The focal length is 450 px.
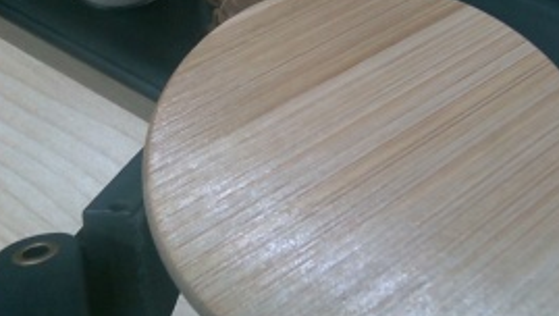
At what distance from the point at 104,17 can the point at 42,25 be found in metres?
0.029

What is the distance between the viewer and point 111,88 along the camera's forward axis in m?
0.214

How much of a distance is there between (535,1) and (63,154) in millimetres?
256

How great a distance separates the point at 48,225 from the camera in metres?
0.181

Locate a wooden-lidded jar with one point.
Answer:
(379,173)

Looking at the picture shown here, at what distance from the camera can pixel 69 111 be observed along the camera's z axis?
207mm

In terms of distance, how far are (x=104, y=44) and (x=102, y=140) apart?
0.049 meters

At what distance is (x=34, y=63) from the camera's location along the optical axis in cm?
22.1

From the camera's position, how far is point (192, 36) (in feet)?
0.725

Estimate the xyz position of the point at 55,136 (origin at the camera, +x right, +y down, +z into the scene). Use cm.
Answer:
(-9.6, -1.0, 20.1)

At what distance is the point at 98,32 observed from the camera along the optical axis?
0.220 meters

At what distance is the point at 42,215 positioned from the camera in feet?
0.601

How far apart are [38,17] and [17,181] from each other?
87mm

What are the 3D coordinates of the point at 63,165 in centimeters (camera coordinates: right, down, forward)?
(-8.9, 0.3, 19.4)

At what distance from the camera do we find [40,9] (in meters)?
0.228
